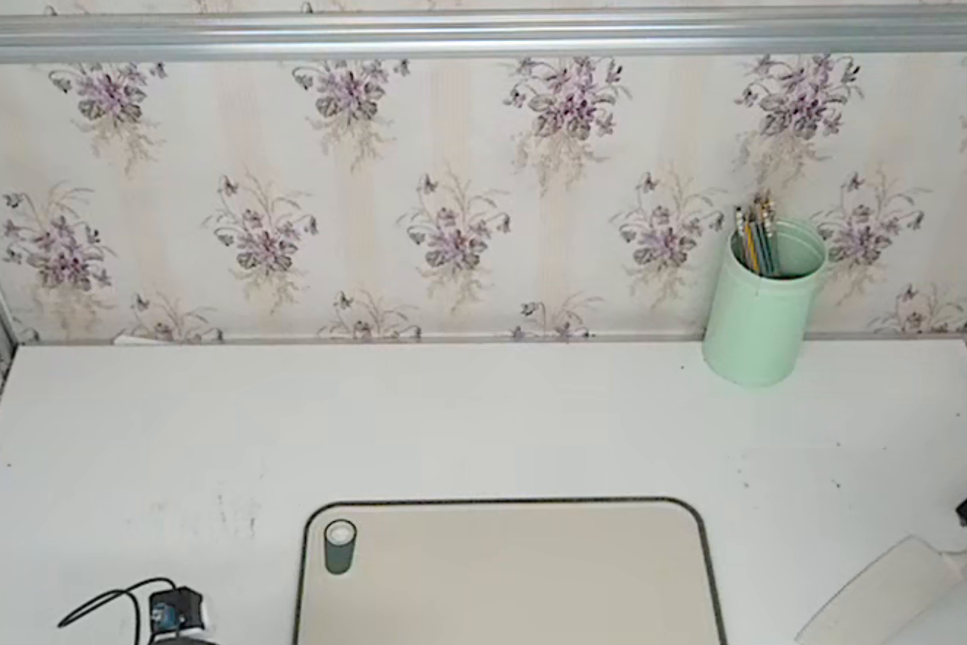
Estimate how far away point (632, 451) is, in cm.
126.0
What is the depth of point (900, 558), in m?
1.047
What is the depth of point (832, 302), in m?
1.244
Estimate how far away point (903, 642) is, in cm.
98.5
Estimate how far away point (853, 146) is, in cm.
109.6
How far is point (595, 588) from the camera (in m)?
1.010
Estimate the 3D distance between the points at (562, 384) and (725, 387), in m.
0.186
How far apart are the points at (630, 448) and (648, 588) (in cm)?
28.6
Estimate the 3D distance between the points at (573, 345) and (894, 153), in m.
0.398
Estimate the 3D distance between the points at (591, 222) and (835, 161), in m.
0.259
